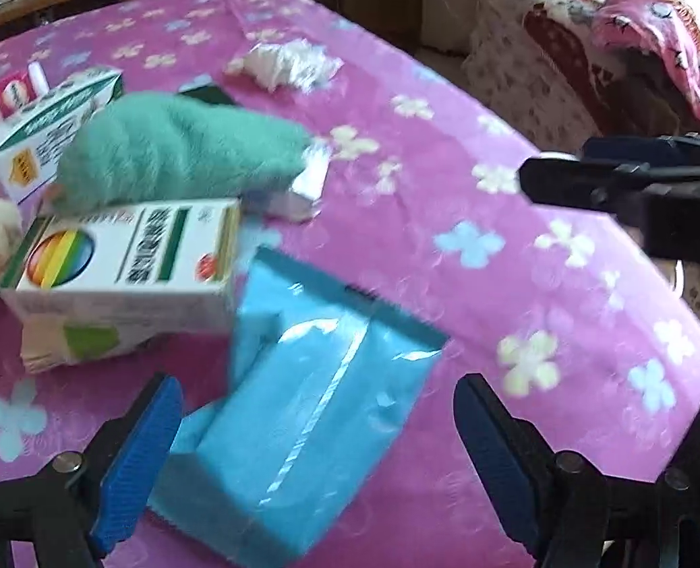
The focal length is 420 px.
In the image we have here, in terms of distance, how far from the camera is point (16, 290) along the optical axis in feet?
0.41

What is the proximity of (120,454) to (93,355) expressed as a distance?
9.5cm

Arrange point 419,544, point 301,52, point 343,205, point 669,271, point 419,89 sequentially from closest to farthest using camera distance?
point 419,544 → point 343,205 → point 301,52 → point 419,89 → point 669,271

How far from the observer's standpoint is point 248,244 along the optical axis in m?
0.21

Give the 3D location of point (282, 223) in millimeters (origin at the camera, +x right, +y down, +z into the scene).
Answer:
(-37, -34, 226)

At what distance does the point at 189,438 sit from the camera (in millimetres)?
125

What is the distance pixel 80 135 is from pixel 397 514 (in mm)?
200

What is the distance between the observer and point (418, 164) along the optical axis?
28.0 centimetres

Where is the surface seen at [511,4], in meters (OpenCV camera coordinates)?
(0.378, -0.617, 0.721)

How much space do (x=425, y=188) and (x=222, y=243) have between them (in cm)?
15.8

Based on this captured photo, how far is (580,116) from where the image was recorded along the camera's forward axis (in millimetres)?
700

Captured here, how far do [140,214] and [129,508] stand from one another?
0.12 m

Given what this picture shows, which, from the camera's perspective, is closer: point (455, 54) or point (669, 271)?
point (669, 271)

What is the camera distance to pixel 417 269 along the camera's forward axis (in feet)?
0.72

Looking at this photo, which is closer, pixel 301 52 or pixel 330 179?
pixel 330 179

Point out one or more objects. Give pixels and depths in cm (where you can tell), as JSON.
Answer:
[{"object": "blue plastic packet", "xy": [309, 434], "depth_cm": 13.6}, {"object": "covered sofa", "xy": [653, 50]}, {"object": "teal cloth", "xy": [181, 151], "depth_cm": 16.2}, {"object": "pink flowered tablecloth", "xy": [451, 131], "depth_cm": 31.9}, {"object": "rainbow-printed box", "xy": [127, 265], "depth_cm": 13.8}, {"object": "green-and-white carton", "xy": [46, 131], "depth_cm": 19.9}]

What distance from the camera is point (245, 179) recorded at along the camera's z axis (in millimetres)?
184

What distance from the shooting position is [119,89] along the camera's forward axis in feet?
0.79
